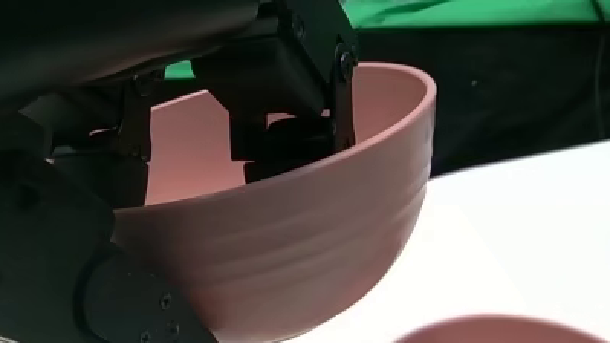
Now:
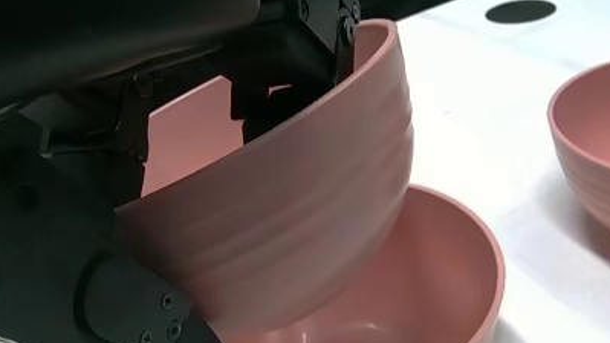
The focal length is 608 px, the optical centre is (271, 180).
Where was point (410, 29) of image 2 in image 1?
[577, 161]
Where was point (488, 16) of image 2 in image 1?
out of view
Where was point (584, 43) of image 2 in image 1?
out of view
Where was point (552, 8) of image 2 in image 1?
out of view
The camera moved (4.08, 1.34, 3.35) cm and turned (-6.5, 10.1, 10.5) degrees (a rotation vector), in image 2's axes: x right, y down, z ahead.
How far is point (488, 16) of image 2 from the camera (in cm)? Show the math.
Match in image 1: out of view, so can't triangulate
Depth by eye ≈ 54.7 cm
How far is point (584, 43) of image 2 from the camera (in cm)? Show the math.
Match in image 1: out of view, so can't triangulate
Depth by eye ≈ 45.8 cm
